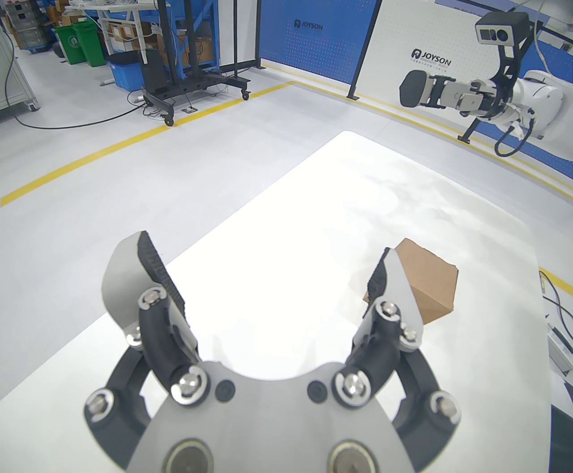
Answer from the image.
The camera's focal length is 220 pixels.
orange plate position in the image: No orange plate visible
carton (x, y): (x=429, y=277)
